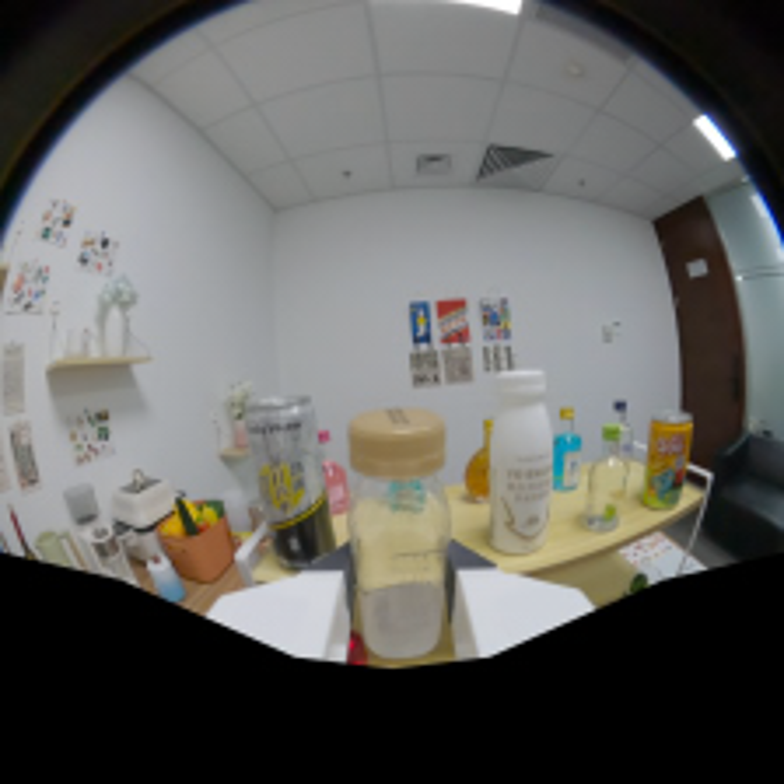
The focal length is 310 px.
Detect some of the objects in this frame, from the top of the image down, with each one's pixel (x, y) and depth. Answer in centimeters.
black and silver can: [281, 432]; 19.9 cm
white bottle: [523, 435]; 20.3 cm
blue liquid bottle: [568, 442]; 30.3 cm
amber liquid bottle: [477, 474]; 31.9 cm
clear glass bottle: [607, 484]; 20.1 cm
pink liquid bottle: [337, 491]; 32.6 cm
white bottle: [236, 512]; 65.6 cm
orange basket: [208, 554]; 56.9 cm

